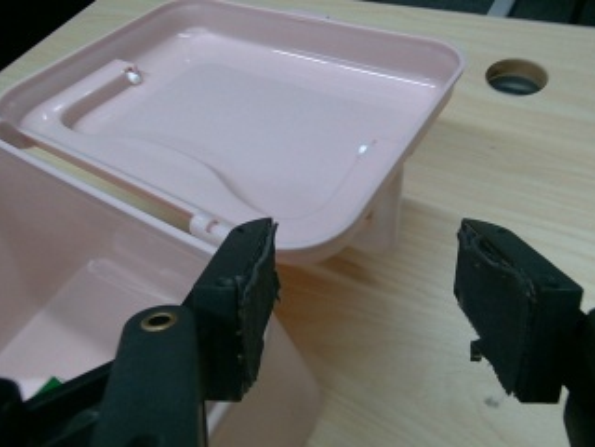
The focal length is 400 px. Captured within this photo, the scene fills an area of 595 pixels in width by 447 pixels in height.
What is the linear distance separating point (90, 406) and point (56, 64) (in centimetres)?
24.2

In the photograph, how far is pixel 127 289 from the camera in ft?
0.939

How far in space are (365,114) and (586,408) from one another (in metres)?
0.184

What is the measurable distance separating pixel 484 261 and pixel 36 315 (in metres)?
0.306

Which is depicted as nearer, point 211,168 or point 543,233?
point 211,168

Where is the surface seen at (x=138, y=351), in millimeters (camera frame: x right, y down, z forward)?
(-24, 19, 63)

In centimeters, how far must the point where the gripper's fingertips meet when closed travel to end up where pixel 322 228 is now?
4.1

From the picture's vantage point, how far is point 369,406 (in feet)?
0.706

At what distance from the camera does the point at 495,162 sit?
0.932 ft

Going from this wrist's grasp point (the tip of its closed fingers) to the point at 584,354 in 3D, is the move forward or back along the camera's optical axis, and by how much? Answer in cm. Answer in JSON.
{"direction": "back", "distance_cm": 4.9}

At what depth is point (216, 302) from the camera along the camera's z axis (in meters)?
0.072

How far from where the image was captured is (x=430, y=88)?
0.726ft

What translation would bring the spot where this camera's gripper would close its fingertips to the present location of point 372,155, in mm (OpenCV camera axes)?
(16, -39, 68)

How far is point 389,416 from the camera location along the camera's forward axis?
0.210 m

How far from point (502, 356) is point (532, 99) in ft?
1.004

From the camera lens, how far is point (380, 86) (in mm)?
232

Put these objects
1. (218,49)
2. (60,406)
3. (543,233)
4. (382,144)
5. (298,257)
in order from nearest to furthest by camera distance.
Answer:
(60,406) < (298,257) < (382,144) < (543,233) < (218,49)

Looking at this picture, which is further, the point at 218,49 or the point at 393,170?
the point at 218,49

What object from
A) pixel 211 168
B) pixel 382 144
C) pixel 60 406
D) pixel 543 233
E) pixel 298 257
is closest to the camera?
pixel 60 406

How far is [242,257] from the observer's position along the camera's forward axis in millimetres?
82

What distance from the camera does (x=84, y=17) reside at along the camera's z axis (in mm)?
542

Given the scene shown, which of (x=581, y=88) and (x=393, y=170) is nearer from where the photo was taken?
(x=393, y=170)

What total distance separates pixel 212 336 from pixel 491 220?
236 mm

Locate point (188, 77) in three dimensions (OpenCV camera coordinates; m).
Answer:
(-0.070, -0.096, 0.270)

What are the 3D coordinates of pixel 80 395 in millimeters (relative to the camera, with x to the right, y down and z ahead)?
(-33, 27, 65)

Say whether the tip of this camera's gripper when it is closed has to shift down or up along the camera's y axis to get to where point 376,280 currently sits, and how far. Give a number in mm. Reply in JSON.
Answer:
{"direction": "down", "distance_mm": 28}

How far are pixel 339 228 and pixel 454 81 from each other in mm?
106
